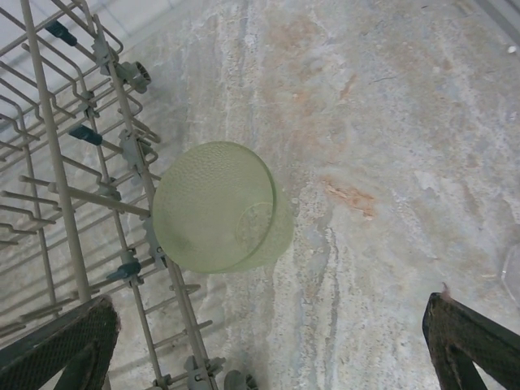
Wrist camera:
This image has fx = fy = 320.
The gap between the jaw tips and the rack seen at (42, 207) is about 15.1 in.
